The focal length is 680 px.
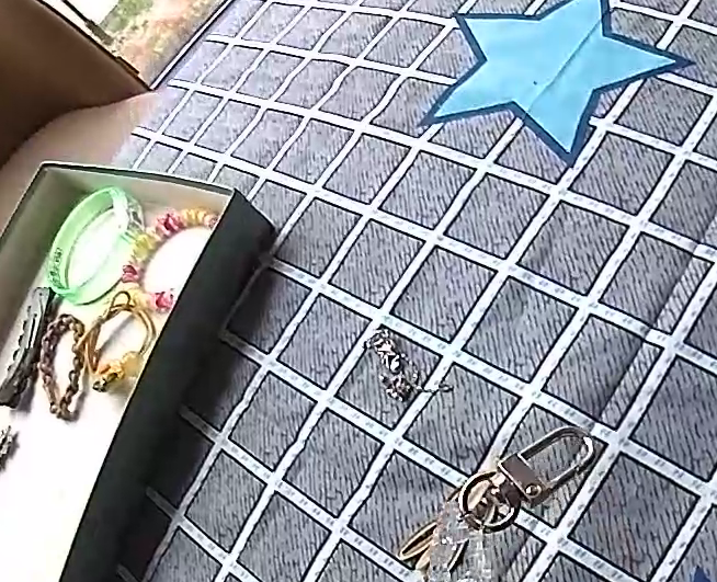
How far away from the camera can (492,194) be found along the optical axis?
300mm

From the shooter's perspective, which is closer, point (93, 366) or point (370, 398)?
point (370, 398)

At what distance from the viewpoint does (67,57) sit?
2.340 ft

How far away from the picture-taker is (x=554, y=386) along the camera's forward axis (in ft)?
0.809

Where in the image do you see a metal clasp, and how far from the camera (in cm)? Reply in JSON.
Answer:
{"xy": [538, 466], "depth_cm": 23.6}

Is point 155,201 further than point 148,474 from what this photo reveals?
Yes

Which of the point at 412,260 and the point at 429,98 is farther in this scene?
the point at 429,98

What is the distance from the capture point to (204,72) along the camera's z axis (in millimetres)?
451

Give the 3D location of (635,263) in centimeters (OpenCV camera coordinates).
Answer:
(11.0, -1.4, 25.6)

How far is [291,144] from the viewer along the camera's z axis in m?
0.376

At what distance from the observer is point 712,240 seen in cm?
24.5

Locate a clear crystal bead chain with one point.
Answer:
[473,562]

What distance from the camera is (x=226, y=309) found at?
339 mm

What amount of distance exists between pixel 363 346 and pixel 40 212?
288 mm

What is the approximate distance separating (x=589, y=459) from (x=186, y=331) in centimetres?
19.5

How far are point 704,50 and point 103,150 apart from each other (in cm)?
61.3

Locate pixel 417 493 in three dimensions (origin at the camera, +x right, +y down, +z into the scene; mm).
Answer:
(22, 79, 255)

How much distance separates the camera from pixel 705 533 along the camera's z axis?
0.200m

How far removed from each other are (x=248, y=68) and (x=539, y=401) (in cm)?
30.2
